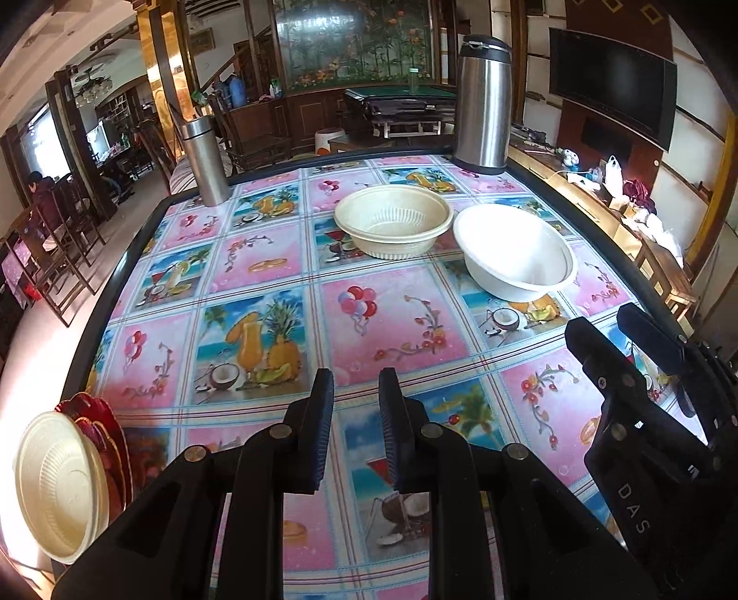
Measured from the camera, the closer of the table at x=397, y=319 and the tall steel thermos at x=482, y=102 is the table.
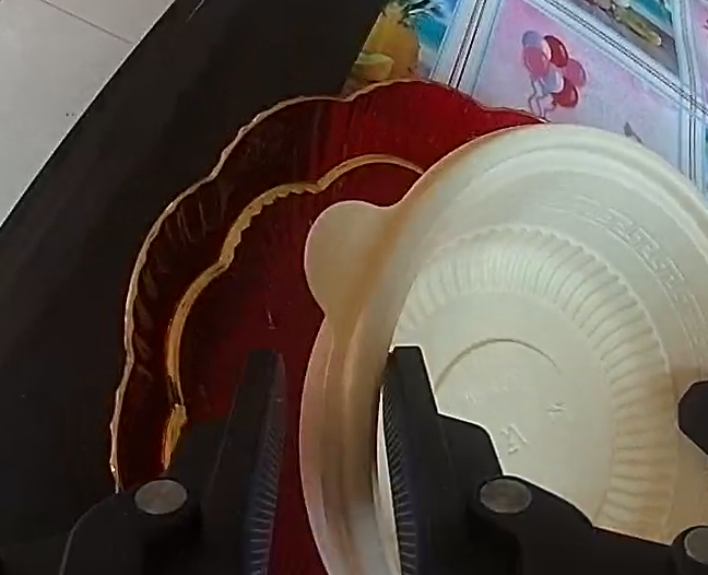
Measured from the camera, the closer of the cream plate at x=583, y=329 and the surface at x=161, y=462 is the surface at x=161, y=462.
